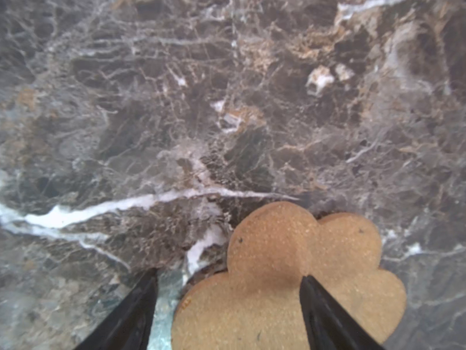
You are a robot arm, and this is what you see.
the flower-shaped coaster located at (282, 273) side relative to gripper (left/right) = right
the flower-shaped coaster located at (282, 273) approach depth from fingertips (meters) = 0.007
